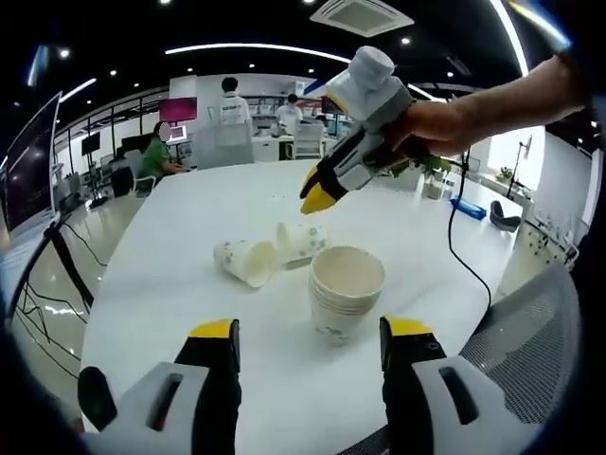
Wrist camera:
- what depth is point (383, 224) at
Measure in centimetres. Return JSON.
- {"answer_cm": 50.9}
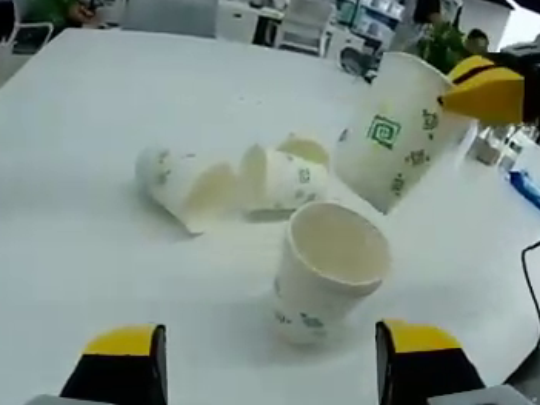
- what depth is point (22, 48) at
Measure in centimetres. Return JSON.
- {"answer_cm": 146.9}
